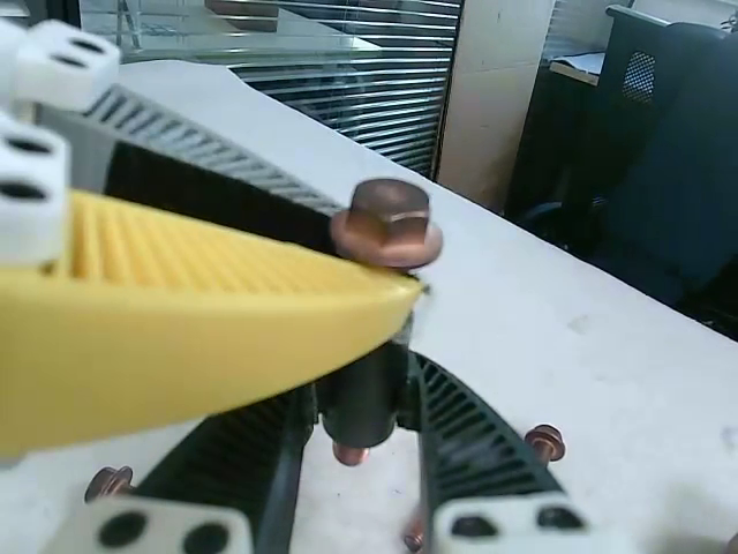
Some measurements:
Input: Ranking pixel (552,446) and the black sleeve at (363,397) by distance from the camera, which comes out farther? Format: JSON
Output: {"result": "pixel (552,446)"}
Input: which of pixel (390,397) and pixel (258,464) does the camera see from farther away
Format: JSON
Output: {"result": "pixel (390,397)"}
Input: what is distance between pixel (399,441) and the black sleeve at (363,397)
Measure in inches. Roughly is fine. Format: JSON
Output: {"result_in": 6}
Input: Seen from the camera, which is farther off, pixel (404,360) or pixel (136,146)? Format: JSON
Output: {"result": "pixel (404,360)"}
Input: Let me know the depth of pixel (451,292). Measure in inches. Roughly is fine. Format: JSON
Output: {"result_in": 16}
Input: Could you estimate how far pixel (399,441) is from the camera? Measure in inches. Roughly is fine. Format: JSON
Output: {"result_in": 11}
